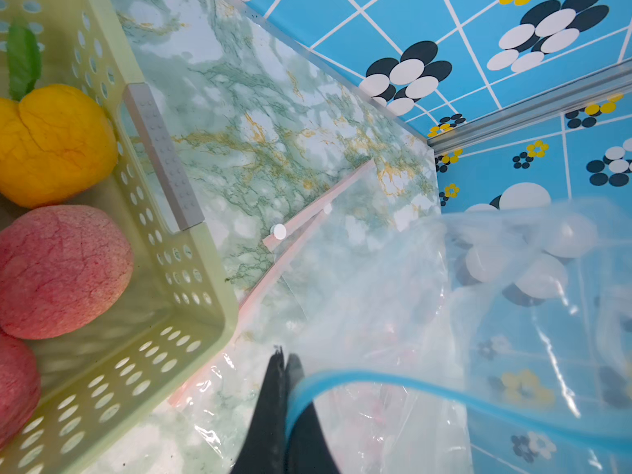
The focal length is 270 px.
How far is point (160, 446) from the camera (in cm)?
20.3
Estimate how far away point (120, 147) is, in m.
0.179
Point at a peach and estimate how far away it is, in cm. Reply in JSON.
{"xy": [57, 261], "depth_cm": 13.8}
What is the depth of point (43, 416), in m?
0.150
